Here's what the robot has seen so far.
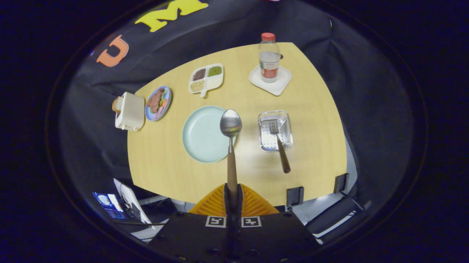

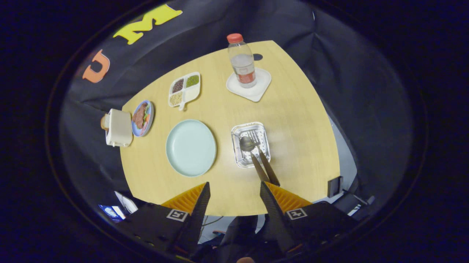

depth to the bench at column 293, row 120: 12.8 inches
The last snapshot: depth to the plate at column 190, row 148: 14.6 inches
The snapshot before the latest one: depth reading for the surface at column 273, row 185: 12.5 inches
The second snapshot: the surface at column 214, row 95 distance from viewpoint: 15.6 inches
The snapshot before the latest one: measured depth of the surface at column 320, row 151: 11.9 inches
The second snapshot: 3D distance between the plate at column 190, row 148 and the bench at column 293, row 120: 13.5 inches
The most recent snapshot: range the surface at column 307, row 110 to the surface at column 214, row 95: 12.5 inches
